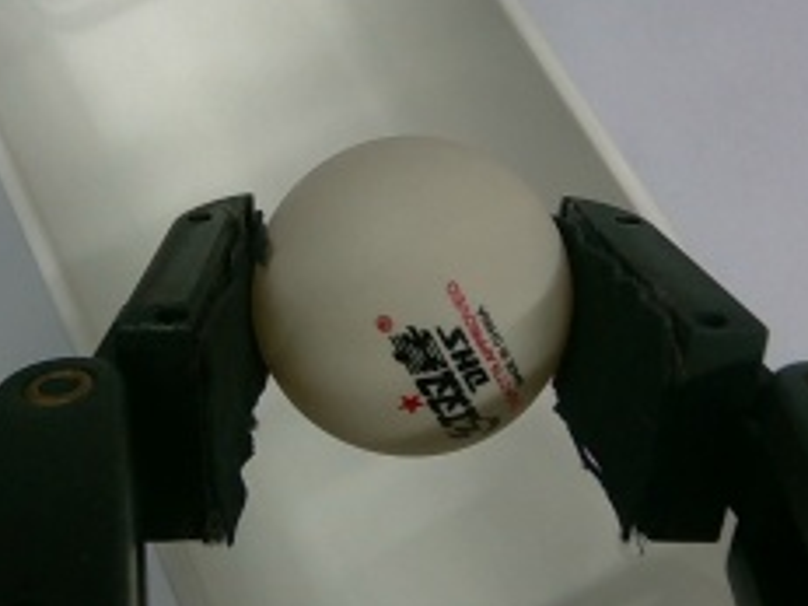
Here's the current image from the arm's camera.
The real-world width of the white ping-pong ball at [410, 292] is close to 38 millimetres.
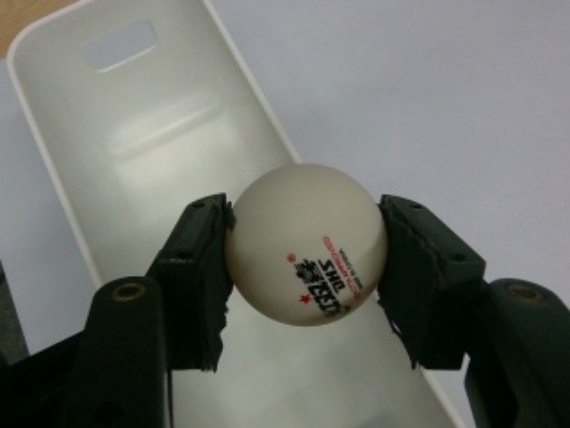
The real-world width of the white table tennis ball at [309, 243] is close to 38 millimetres.
